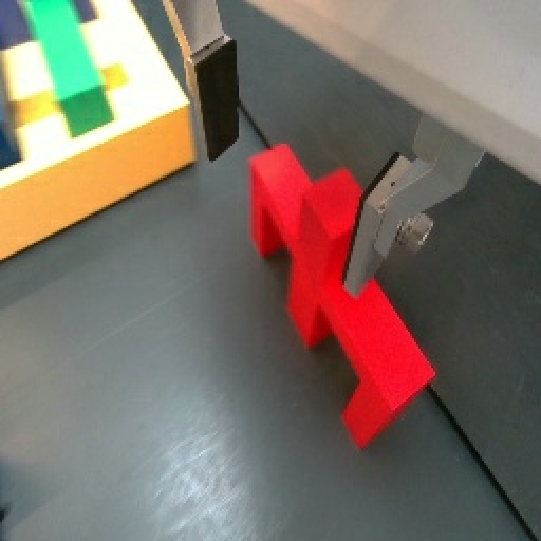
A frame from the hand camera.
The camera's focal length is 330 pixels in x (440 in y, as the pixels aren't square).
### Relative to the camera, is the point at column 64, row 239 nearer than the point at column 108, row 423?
nope

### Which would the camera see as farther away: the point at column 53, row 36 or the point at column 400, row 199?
the point at column 53, row 36

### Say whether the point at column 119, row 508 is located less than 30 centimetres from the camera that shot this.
yep

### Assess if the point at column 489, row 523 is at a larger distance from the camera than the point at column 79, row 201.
nope

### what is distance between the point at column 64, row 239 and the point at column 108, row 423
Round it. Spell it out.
fourteen centimetres

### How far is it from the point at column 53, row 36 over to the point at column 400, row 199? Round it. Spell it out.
thirty-two centimetres

